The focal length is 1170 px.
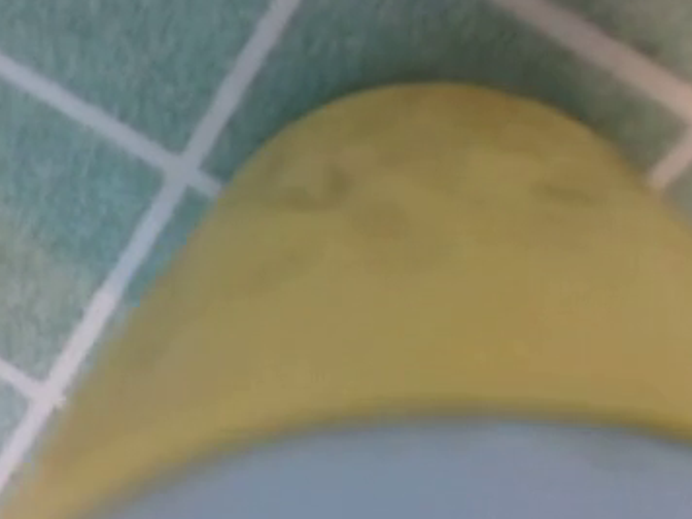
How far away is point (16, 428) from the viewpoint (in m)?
0.170

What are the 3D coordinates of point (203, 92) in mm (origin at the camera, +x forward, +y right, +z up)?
(148, -18, 21)

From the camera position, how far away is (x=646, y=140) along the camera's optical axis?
0.153m

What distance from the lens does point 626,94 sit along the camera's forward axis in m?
0.151

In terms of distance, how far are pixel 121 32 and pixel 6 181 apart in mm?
27

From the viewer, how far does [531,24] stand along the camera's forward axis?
0.145 m

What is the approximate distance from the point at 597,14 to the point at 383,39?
0.026 meters

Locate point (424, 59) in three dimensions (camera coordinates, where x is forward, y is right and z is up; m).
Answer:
(0.146, 0.010, 0.025)

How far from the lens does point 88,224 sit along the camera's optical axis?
0.512 feet

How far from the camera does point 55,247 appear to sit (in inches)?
6.20

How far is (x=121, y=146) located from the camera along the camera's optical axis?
15.2 centimetres

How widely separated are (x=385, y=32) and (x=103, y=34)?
1.39 inches

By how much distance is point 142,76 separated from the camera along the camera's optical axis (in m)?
0.147

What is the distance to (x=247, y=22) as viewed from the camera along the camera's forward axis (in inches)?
5.68

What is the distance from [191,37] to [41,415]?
0.201 feet

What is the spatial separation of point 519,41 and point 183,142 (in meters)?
0.044

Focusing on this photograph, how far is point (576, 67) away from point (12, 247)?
0.255 ft

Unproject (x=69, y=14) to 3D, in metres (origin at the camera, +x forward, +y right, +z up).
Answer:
(0.145, -0.035, 0.031)
